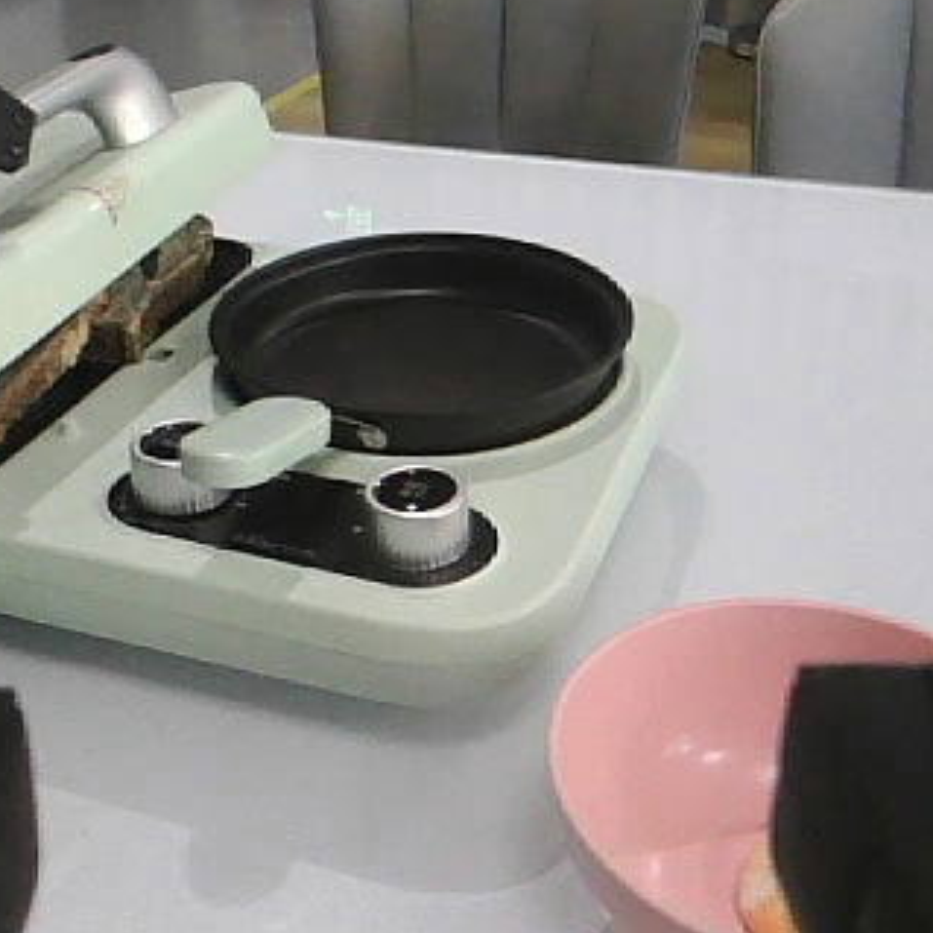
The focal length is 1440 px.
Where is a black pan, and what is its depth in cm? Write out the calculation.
Position in the image: (443, 346)
Edge pixels: (212, 343), (624, 343)
Size in the image = 624 − 212 = 412 px
Real size ≈ 15.5 cm
Distance = focal length × real size ÷ size in the image = 1440 × 15.5 ÷ 412 = 54.2 cm
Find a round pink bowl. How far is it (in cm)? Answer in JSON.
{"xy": [668, 715], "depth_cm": 40.6}
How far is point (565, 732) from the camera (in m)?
0.372
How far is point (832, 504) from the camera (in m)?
0.571
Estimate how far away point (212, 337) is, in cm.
54.6
